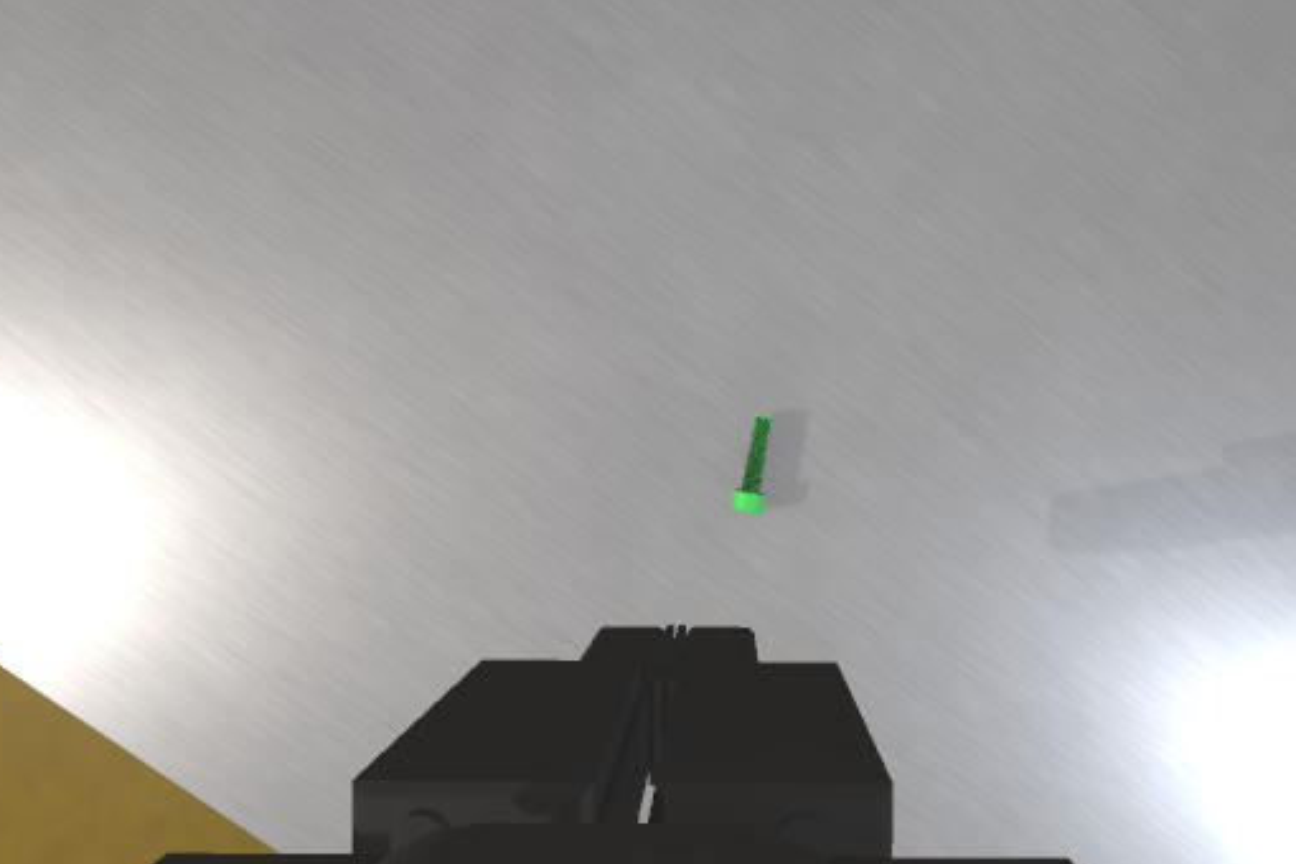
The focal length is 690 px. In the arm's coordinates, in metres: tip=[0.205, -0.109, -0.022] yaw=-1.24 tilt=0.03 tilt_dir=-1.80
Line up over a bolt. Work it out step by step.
Bolt: at (753, 471)
Going straight down, the gripper lands at: (687, 585)
Gap right in the picture ≈ 0.019 m
Gap up in the picture ≈ 0.035 m
Picture right, in the arm's axes = (cos(yaw), sin(yaw)) = (cos(-1.24), sin(-1.24)) = (0.325, -0.946)
Picture up, in the arm's axes = (-sin(yaw), cos(yaw)) = (0.946, 0.325)
Move = gap right × picture right + gap up × picture up = 0.019 × (0.325, -0.946) + 0.035 × (0.946, 0.325) = (0.039, -0.007) m
New position = tip + move = (0.205, -0.109) + (0.039, -0.007) = (0.244, -0.116) m
Distance to move = √(0.039² + (-0.007)²) = 0.040 m
Lined up before moving (within 0.02 m)? 0.040 ≥ 0.02, so no
